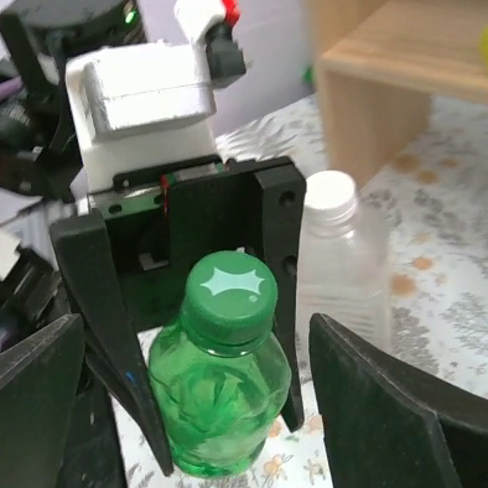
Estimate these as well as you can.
If a spotlight crossed the photo starting at the right edge, would it light the white cap at pixel <330, 201> before or after lighting the centre?
Answer:
before
Suppose the picture is mirrored left-to-right. Is the green bottle at pixel <219, 369> then to the left or right of the opaque white bottle at pixel <343, 245>?
Answer:
right
Once the photo is flipped left to right, which side of the frame holds the opaque white bottle at pixel <343, 245>, left or right?
Answer:
left
If the camera rolled a full turn around its lens axis, which side of the image would the white cap at pixel <330, 201> be on, left or right?
Answer:
right
